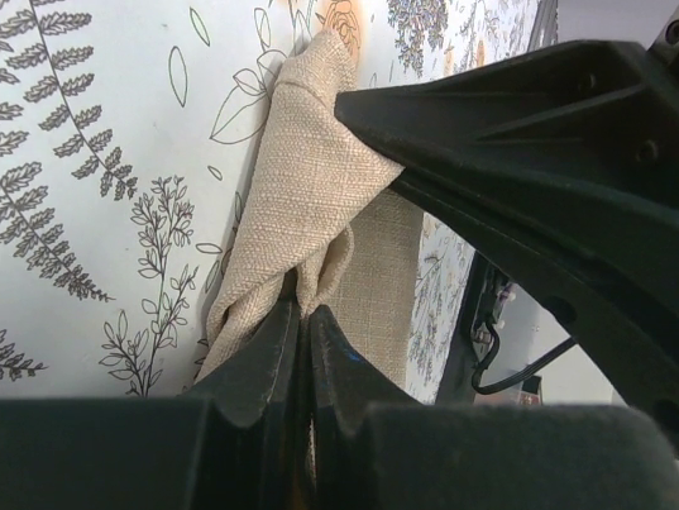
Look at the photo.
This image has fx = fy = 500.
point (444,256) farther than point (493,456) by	27.8cm.
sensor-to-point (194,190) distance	11.6cm.
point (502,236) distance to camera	13.0cm.
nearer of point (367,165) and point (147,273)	Point (147,273).
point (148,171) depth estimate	10.3cm.
